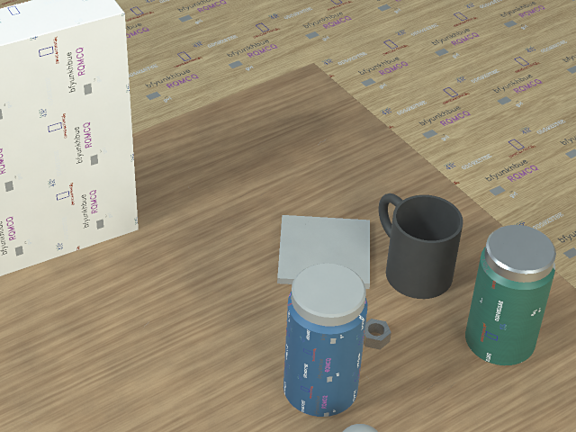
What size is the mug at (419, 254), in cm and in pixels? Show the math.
Real span ≈ 10.4 cm
Edges: (418, 298), (421, 194)
Apparent span = √((421 − 418)² + (298 − 194)²) = 104 px
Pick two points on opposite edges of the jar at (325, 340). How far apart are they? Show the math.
Real span ≈ 6.7 cm
Edges: (286, 338), (363, 342)
Apparent span = √((363 − 286)² + (342 − 338)²) = 77 px
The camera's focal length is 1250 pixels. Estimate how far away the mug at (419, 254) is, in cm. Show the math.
Distance from the camera = focal length × real span ÷ apparent span = 1250 × 10.4 ÷ 104 = 125.0 cm
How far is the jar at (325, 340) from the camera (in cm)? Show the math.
Distance from the camera = focal length × real span ÷ apparent span = 1250 × 6.7 ÷ 77 = 108.8 cm
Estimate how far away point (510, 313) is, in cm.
115.1
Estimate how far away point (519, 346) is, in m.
1.185
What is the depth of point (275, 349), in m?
1.213
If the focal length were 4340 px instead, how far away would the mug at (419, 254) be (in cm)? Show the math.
Distance from the camera = focal length × real span ÷ apparent span = 4340 × 10.4 ÷ 104 = 434.0 cm
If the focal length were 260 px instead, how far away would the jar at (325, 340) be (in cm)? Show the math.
Distance from the camera = focal length × real span ÷ apparent span = 260 × 6.7 ÷ 77 = 22.6 cm
